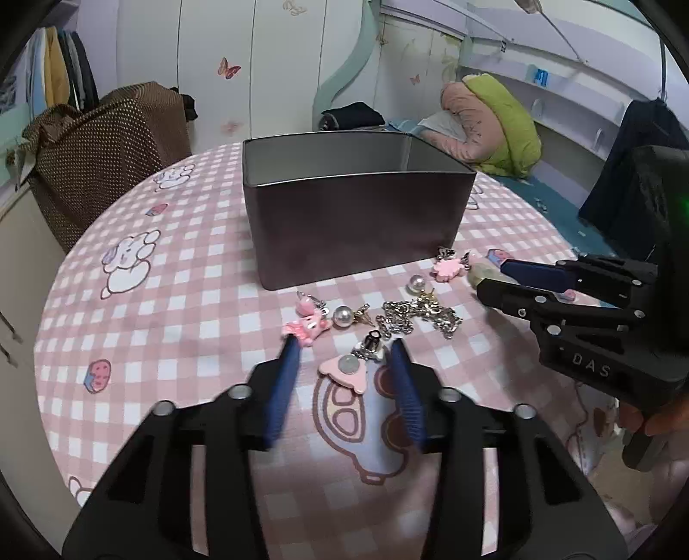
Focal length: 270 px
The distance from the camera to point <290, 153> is 18.8 cm.
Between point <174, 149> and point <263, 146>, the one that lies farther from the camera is point <174, 149>.
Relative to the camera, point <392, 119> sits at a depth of 156.5 cm.
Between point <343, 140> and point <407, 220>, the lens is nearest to point <407, 220>.
